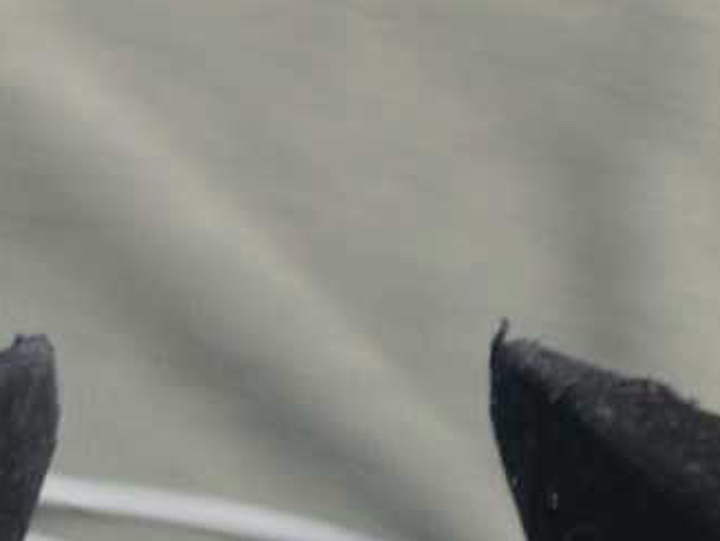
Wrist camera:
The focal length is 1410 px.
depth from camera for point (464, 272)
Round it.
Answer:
about 29cm
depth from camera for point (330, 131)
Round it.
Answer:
about 29cm
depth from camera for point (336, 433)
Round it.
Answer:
about 28cm
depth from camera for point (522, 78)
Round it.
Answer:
about 29cm
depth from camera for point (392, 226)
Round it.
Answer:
about 29cm
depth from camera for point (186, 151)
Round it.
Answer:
about 28cm
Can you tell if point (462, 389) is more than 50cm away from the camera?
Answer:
no
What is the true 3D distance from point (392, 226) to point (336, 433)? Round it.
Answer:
about 4cm
